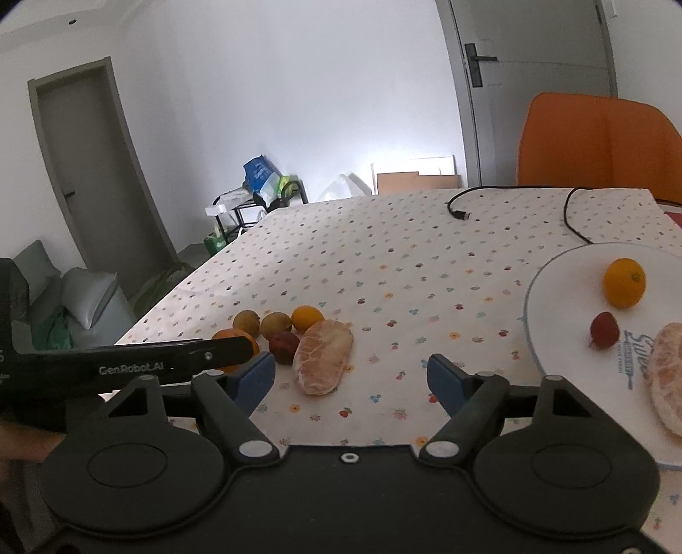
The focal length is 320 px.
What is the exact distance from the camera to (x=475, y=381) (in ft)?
0.302

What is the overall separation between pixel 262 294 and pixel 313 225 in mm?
181

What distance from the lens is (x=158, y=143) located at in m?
2.070

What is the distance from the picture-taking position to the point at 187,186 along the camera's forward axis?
7.316 ft

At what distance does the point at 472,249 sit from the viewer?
31.4cm

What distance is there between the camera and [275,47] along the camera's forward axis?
56.26 inches

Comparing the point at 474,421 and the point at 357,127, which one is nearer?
the point at 474,421

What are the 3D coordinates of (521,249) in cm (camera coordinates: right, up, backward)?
(17.5, 3.4, -29.3)

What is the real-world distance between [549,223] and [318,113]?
1.616m

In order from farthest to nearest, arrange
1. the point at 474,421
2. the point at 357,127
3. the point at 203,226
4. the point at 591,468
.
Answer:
the point at 203,226 > the point at 357,127 > the point at 474,421 > the point at 591,468

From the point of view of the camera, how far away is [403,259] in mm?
330

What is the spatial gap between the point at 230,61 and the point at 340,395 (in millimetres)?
2119

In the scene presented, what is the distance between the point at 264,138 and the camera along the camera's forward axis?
180.3 centimetres

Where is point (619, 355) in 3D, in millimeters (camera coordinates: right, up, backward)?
(182, -49, -154)

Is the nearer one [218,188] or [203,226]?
[218,188]

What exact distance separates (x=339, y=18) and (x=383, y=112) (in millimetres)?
599

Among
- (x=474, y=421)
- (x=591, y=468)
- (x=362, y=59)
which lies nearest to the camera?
(x=591, y=468)

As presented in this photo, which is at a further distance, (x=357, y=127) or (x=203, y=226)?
(x=203, y=226)

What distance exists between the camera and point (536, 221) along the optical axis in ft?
1.099

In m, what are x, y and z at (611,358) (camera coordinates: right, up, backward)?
(0.174, -0.050, -0.155)

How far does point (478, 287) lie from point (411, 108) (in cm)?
148.5

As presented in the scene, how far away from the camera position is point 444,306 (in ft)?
0.824

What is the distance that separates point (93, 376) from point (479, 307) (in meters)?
0.263
